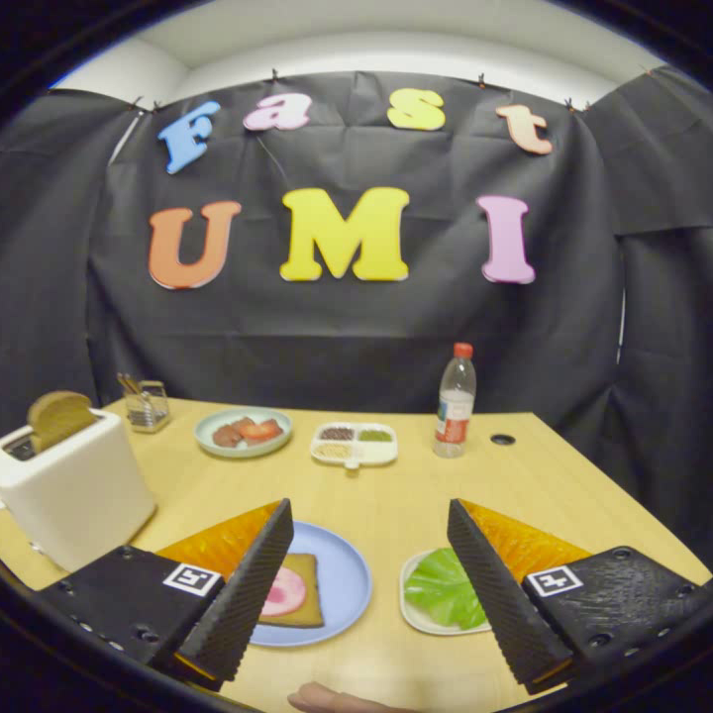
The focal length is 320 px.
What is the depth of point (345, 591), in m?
0.22
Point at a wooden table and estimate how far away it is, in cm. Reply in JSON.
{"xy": [423, 495], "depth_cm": 42.6}
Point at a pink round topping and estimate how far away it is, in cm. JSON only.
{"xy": [283, 591], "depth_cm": 19.5}
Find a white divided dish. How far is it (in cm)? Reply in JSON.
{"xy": [355, 444], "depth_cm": 55.7}
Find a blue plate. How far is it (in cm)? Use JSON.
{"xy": [347, 574], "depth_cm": 24.4}
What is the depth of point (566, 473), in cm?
45.2
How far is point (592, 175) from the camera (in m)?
0.74
